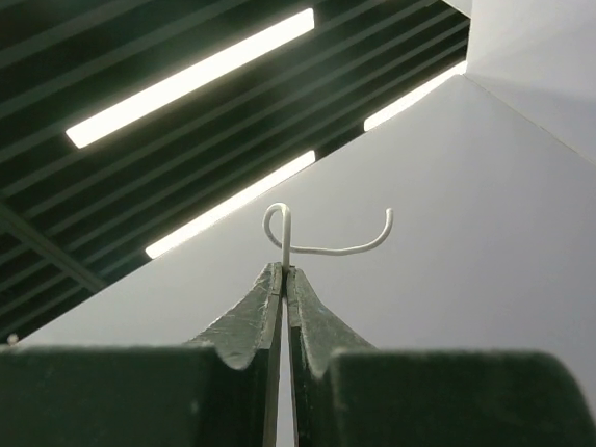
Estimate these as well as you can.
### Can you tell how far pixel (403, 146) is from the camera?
2.2 feet

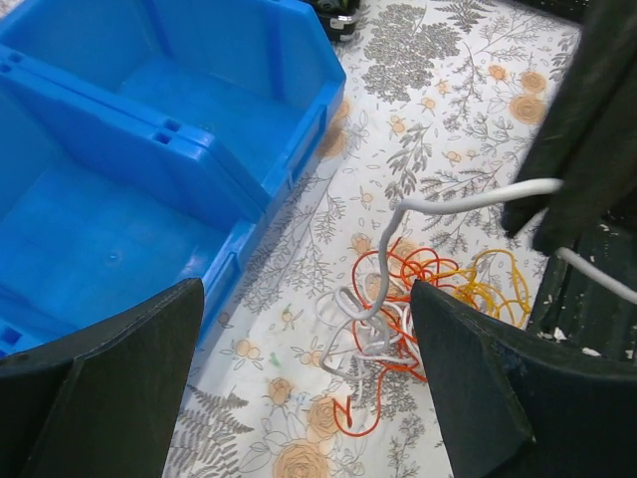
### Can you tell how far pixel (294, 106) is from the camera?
1.3 feet

